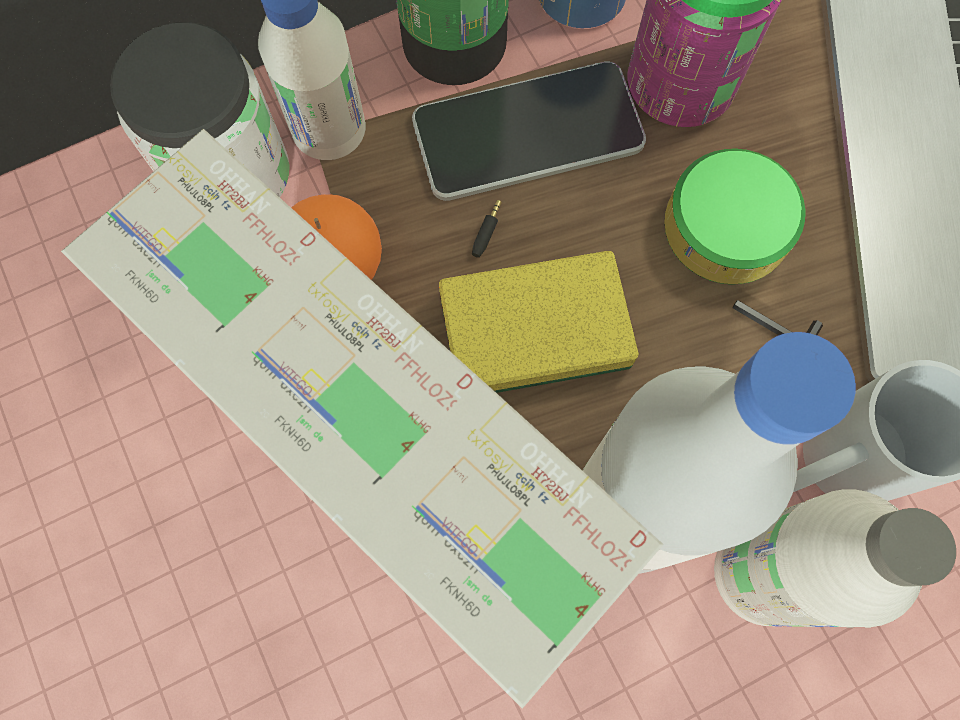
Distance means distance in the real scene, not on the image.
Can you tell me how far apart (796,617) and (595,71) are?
0.39m

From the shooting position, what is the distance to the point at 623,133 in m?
0.61

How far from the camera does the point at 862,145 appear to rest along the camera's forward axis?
0.60m

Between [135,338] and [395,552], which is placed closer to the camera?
[395,552]

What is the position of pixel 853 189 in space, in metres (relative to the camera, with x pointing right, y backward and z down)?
(0.250, -0.590, -0.114)

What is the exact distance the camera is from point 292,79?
52.0 cm

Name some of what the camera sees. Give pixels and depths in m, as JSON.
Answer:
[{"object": "plug", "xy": [485, 232], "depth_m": 0.584}, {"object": "phone", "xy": [527, 130], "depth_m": 0.607}]

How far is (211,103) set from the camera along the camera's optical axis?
19.41 inches

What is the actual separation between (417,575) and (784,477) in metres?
0.17

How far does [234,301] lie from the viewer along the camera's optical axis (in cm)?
25.8

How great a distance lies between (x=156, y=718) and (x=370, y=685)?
0.12m

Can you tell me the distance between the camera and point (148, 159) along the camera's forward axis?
0.52 metres

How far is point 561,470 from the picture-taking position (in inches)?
9.58

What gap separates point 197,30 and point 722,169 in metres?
0.33

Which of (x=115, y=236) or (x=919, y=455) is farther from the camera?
(x=919, y=455)

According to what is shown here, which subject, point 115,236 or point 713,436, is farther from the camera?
point 713,436

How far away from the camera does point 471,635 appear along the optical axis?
231 millimetres

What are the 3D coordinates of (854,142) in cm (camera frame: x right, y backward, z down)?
(25.5, -60.0, -14.8)
